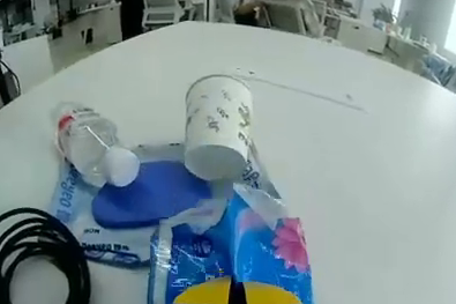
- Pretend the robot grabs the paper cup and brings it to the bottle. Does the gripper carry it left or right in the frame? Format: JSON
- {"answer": "left"}
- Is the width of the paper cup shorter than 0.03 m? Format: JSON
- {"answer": false}
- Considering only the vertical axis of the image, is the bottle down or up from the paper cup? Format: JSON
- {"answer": "down"}
